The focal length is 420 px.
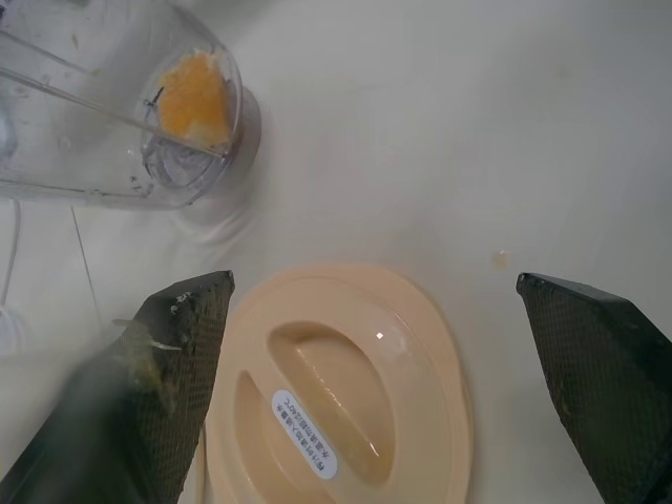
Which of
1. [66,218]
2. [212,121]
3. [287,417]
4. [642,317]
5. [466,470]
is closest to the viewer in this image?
[642,317]

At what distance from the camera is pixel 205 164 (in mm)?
195

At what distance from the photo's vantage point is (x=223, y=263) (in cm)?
23.4

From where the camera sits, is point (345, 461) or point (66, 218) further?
point (66, 218)

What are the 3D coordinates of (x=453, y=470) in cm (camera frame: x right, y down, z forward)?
(3.8, 7.0, 13.3)

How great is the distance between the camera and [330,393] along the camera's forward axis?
16.5cm

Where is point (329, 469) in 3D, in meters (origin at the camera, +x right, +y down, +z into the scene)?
(-0.002, 0.078, 0.151)

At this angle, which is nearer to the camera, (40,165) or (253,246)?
(40,165)

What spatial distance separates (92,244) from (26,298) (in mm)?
117

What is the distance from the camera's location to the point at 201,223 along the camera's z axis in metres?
0.249

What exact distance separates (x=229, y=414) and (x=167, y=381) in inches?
5.41

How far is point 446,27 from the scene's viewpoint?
0.568ft

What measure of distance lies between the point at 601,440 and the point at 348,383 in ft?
0.337

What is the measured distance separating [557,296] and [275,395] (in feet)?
0.395

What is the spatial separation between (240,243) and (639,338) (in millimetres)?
192

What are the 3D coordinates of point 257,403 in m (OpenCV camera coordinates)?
(-0.034, 0.066, 0.184)

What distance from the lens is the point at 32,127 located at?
0.136 m

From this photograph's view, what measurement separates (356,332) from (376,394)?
0.97 inches

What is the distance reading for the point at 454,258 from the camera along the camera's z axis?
15.8 centimetres

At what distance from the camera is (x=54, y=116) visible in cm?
13.9

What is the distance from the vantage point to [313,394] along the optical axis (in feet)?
0.541

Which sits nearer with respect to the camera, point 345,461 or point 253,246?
point 345,461

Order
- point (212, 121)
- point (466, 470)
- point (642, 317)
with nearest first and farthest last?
point (642, 317) → point (466, 470) → point (212, 121)
